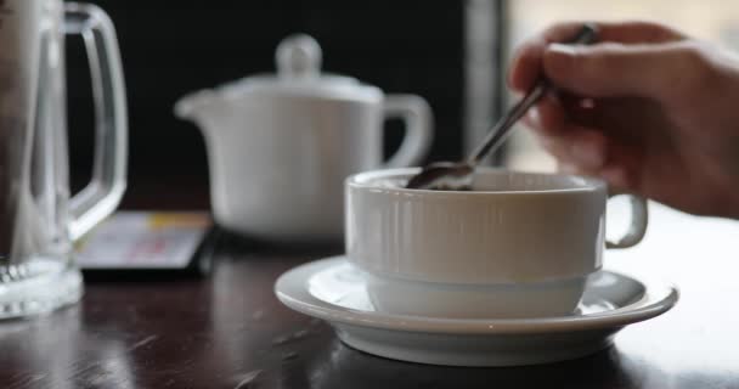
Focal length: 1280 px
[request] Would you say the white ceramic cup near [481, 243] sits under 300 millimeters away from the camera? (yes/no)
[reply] No.
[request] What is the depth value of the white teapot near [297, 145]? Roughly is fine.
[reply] 722 millimeters.
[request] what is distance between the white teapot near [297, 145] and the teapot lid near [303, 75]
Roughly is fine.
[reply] 61 millimeters.
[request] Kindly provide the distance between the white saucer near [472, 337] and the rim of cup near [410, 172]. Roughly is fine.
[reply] 118 millimeters.
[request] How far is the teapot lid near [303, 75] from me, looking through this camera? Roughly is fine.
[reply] 765 millimeters.
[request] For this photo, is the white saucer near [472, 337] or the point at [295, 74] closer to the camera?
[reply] The white saucer near [472, 337].
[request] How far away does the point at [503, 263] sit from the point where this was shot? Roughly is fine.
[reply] 459 millimeters.
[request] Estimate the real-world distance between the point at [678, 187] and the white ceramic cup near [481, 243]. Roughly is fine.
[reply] 277 millimeters.
